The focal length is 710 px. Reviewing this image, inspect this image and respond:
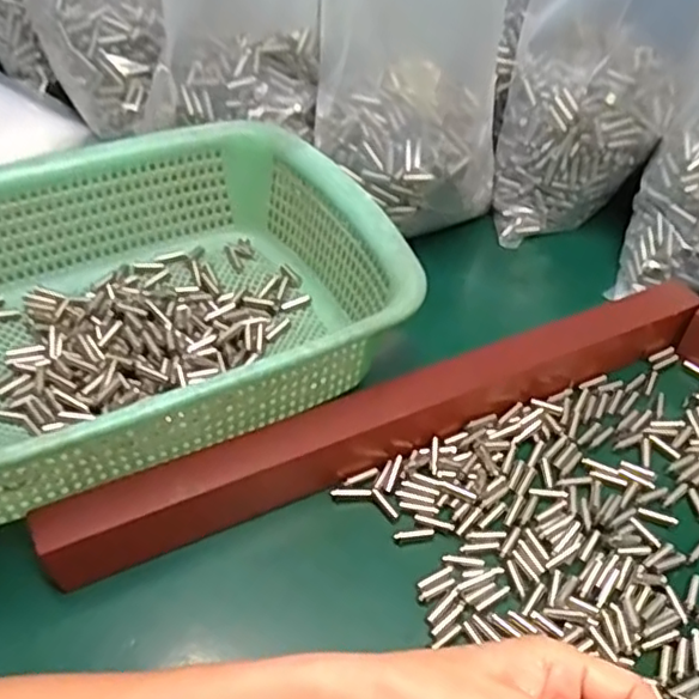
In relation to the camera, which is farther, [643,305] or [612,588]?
[643,305]

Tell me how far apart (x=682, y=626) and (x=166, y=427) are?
10.51 inches

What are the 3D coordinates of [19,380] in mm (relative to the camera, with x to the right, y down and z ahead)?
(-189, 20, 421)

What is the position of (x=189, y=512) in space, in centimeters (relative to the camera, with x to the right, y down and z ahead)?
(-7.6, 7.9, 33.5)

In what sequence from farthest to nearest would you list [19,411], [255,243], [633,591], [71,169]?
[255,243]
[71,169]
[19,411]
[633,591]

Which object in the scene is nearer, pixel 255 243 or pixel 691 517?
pixel 691 517

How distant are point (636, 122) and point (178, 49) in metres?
0.304

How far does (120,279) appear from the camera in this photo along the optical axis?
0.480 metres

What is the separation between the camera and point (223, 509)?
348 mm

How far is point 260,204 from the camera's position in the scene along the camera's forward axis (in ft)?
1.675

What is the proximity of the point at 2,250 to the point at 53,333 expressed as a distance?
0.061 meters

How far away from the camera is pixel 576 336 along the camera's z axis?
0.415m

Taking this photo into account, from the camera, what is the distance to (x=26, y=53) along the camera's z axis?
65.2cm

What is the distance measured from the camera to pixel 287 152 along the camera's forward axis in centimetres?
47.7

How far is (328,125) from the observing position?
0.501m

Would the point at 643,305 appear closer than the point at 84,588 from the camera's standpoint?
No

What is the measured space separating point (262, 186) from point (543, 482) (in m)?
0.273

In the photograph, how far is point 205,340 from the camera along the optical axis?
1.444ft

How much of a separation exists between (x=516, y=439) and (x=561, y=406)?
0.040m

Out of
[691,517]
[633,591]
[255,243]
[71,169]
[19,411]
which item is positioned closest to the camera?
[633,591]

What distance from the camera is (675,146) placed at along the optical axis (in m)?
0.477

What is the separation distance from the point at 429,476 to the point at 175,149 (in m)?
0.268

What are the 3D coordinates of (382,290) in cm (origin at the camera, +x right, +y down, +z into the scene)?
(1.9, -3.1, 41.3)
